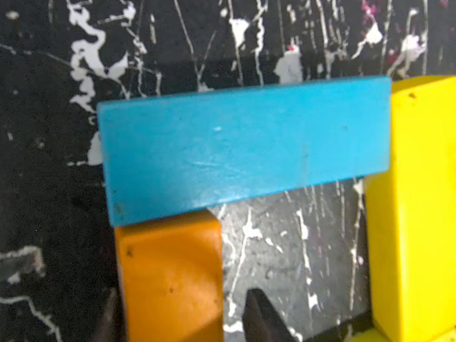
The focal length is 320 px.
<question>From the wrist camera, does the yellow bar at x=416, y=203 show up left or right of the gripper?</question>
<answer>right</answer>
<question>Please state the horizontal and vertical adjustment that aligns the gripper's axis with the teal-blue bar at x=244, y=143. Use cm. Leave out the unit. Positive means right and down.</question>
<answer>[1.6, -4.6]</answer>
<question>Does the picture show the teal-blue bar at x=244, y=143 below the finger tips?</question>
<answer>no</answer>
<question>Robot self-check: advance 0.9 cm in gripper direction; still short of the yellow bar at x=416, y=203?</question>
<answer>yes</answer>
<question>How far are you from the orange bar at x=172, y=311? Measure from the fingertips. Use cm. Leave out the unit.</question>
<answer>1.9</answer>
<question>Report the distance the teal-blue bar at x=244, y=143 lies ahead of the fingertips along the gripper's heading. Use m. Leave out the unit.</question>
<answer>0.012</answer>
